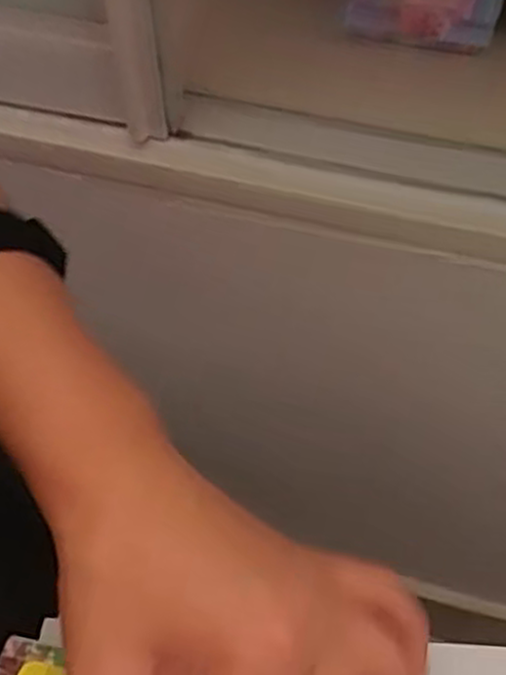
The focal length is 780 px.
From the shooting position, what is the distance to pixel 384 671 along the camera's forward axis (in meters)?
0.262

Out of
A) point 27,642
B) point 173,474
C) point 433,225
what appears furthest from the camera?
point 433,225

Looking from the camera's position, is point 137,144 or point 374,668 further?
point 137,144

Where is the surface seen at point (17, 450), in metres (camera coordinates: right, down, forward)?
(-0.083, 0.040, 0.280)

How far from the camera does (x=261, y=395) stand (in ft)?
2.206

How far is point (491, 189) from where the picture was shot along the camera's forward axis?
43.6 centimetres

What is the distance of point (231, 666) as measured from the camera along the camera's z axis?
0.236m

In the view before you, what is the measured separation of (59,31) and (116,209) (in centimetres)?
11.5

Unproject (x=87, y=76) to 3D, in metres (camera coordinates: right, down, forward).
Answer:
(-0.092, -0.146, 0.451)

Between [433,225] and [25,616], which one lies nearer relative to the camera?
[25,616]

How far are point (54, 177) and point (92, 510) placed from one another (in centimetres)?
28.9

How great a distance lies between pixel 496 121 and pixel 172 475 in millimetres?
421

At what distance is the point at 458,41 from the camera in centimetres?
52.7

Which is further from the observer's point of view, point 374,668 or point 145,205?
point 145,205

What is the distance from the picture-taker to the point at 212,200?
1.551 ft

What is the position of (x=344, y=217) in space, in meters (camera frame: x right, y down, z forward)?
(0.053, -0.069, 0.447)

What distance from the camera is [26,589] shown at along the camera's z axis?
0.348 meters

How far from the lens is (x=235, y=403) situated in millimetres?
688

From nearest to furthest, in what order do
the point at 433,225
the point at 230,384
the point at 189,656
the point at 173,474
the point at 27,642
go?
the point at 189,656 < the point at 173,474 < the point at 27,642 < the point at 433,225 < the point at 230,384

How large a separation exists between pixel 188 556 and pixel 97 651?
4.0 cm

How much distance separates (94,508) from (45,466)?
0.077 feet

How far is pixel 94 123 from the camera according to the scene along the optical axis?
0.473 meters

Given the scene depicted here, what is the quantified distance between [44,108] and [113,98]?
0.162ft
